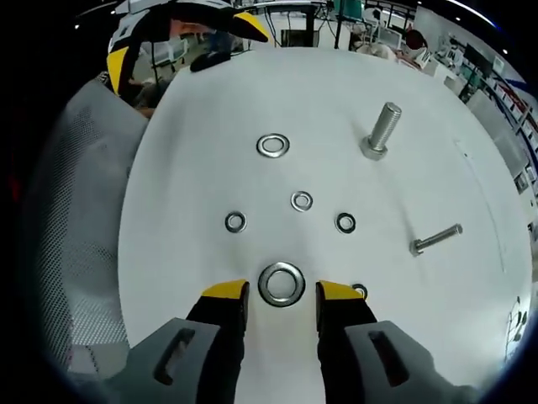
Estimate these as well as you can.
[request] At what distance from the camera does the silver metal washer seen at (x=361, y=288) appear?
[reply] Seen from the camera, the silver metal washer seen at (x=361, y=288) lies at a depth of 4.7 in.
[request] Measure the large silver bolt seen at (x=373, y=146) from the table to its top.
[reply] The large silver bolt seen at (x=373, y=146) rises 2.6 in from the table.
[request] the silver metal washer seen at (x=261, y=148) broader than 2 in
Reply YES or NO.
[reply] NO
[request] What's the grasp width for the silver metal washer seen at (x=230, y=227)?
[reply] For the silver metal washer seen at (x=230, y=227), the width is 0.7 in.
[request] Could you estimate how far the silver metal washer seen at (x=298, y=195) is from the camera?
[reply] The distance from the camera to the silver metal washer seen at (x=298, y=195) is 6.1 in.
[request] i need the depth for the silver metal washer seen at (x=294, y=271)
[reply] The distance from the camera to the silver metal washer seen at (x=294, y=271) is 5.0 in.
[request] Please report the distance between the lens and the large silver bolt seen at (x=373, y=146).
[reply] Along the camera's viewing axis, the large silver bolt seen at (x=373, y=146) is 6.3 in out.
